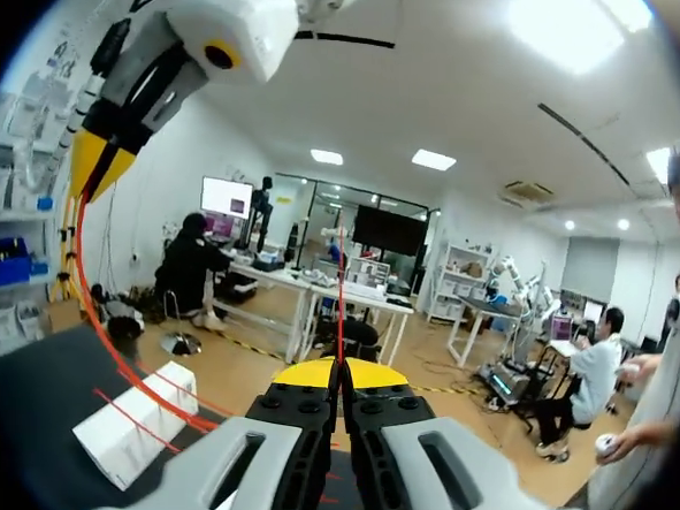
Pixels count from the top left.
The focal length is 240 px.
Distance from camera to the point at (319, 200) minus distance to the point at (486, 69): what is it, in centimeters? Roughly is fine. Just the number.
421
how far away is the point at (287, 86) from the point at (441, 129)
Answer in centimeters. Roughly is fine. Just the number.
182
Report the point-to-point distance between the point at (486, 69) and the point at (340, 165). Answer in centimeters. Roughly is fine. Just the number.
394
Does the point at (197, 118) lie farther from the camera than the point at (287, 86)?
yes
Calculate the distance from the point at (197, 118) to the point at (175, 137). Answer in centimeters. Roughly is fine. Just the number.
50
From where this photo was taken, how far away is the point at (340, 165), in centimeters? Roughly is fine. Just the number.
490
